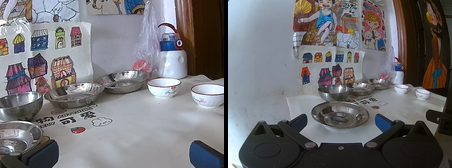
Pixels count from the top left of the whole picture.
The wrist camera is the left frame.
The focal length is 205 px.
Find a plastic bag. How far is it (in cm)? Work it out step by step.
Location: (146, 44)
Endpoints: (143, 71), (154, 9)
Span in pixels = sqrt((154 - 143)^2 + (71 - 9)^2) = 63 px
True span: about 21.6 cm
Distance = focal length * true span / span in pixels = 205 * 21.6 / 63 = 70.3 cm
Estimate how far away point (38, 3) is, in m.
0.527
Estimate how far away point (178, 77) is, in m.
0.691
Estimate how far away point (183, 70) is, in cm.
69.0
